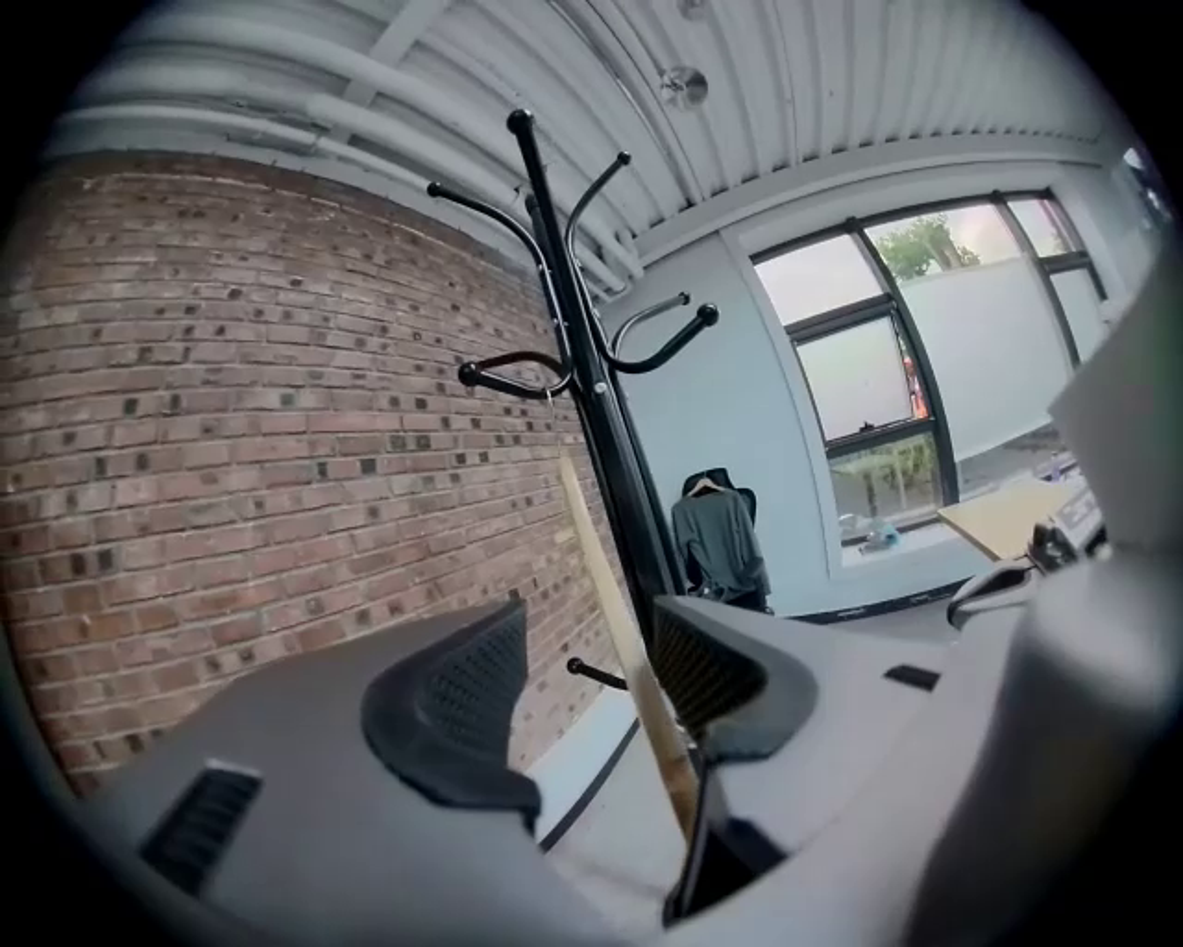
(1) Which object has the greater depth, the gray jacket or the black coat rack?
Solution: gray jacket
